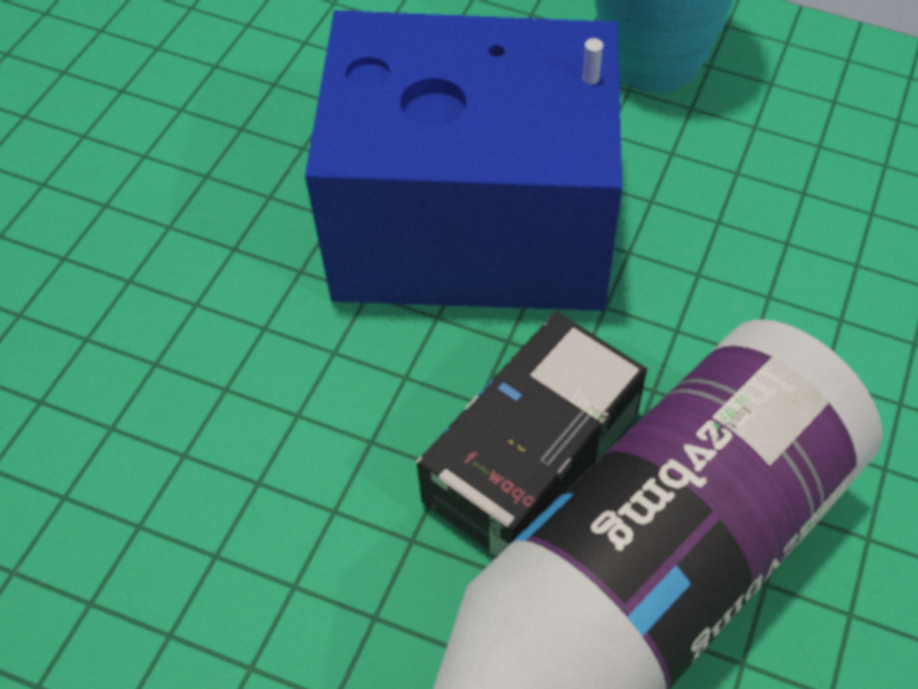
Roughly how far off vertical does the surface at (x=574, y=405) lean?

Roughly 90°

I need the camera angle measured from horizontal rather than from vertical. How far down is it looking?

Roughly 56°

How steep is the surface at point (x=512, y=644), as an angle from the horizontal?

Roughly 29°

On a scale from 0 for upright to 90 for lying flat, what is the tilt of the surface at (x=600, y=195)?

Roughly 1°

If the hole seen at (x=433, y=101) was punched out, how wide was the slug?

Roughly 0.025 m

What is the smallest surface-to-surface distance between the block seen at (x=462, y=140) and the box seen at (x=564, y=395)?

Roughly 0.023 m

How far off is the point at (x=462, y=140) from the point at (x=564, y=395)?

Roughly 0.099 m

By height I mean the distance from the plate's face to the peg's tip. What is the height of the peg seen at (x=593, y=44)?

Roughly 0.017 m

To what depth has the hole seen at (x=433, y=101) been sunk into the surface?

Roughly 0.008 m

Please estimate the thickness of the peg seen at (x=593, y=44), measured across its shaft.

Roughly 0.006 m

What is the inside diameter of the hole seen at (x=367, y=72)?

Roughly 0.017 m

